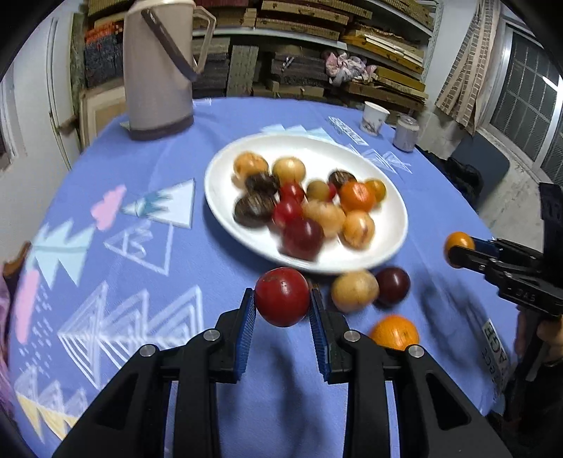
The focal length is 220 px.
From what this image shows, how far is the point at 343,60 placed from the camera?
3.290 feet

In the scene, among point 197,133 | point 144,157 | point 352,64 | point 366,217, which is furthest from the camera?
point 352,64

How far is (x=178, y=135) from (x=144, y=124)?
8.4 centimetres

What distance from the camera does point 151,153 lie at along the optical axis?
0.320m

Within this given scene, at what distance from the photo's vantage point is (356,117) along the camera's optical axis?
598 mm

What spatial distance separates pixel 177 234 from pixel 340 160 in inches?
10.68

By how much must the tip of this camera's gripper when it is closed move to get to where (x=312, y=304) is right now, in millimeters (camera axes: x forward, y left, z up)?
(-20, -16, 1)

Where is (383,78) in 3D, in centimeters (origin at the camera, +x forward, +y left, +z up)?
(105.5, -68.9, 110.5)

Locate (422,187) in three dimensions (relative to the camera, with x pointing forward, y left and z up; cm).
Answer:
(37.4, -29.2, 10.8)

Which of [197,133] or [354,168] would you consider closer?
[354,168]

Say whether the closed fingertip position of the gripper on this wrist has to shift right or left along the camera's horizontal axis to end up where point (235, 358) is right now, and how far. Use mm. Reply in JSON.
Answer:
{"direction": "left", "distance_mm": 17}

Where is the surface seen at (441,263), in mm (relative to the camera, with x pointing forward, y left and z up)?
(246, -226, -34)

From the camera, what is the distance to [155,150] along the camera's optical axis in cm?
32.6

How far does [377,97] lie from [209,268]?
157.4 centimetres

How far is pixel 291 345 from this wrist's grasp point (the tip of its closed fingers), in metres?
0.062

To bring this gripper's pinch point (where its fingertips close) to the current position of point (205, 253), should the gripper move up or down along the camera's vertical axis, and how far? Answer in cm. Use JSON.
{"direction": "up", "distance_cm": 2.1}

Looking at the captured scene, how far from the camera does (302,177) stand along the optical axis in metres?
0.264

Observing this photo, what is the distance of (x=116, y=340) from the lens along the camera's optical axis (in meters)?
0.133

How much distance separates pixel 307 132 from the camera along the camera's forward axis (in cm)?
44.1

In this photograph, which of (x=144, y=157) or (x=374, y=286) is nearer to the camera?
(x=374, y=286)

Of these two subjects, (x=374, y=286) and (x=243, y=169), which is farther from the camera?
(x=243, y=169)

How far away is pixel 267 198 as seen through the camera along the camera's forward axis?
0.225 metres

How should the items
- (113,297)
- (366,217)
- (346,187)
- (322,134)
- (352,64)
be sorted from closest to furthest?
(113,297), (366,217), (346,187), (322,134), (352,64)

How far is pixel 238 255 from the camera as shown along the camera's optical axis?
212mm

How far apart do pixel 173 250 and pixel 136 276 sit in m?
0.049

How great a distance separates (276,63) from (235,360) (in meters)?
1.475

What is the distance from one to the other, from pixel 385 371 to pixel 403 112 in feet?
6.158
